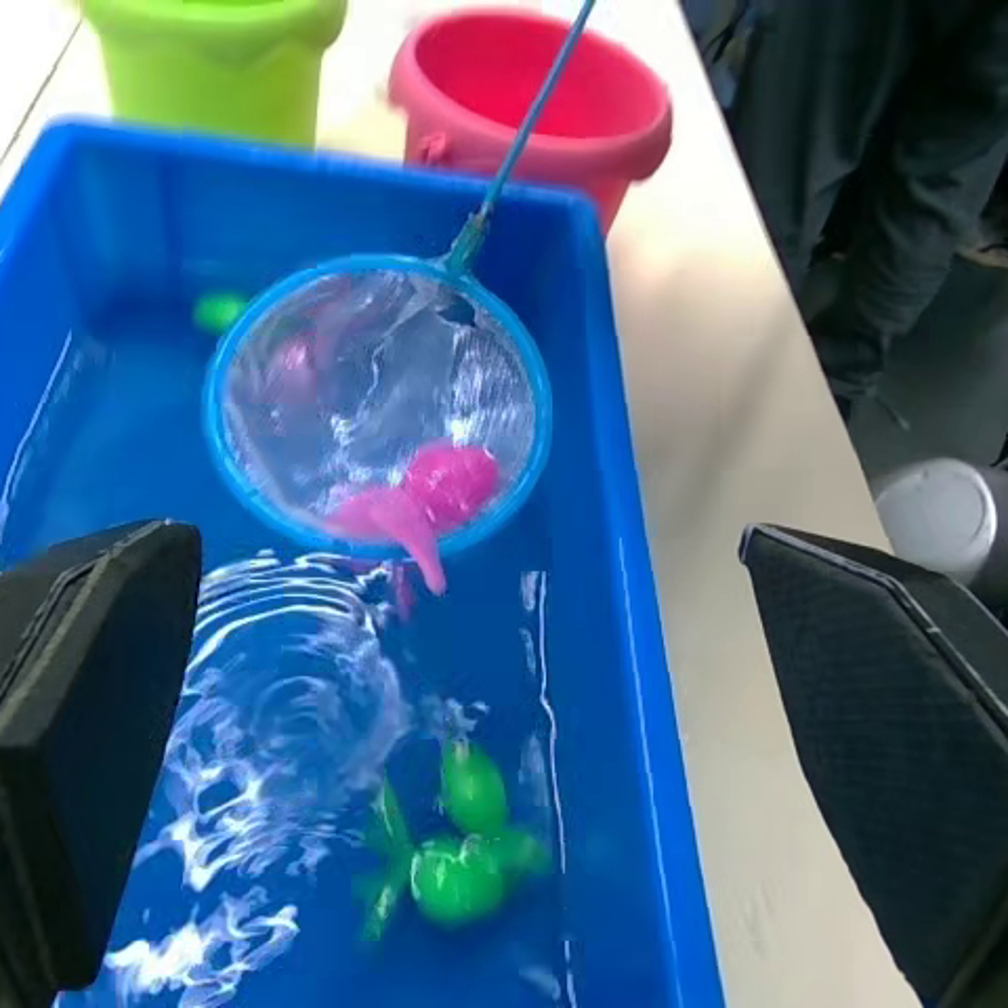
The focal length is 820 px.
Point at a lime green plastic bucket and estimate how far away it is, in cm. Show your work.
Position in the image: (192, 64)
Edge pixels: (106, 72), (318, 72)
Apparent size = 318 - 106 = 212 px
Actual size: about 7.7 cm
Distance from the camera = focal length * actual size / apparent size = 820 * 7.7 / 212 = 29.8 cm
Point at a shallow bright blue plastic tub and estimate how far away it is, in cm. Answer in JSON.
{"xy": [118, 221], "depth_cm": 27.5}
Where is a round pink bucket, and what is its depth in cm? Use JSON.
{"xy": [467, 114], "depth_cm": 28.4}
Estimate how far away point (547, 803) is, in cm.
21.3
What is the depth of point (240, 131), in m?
0.302
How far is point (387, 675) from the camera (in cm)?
22.7
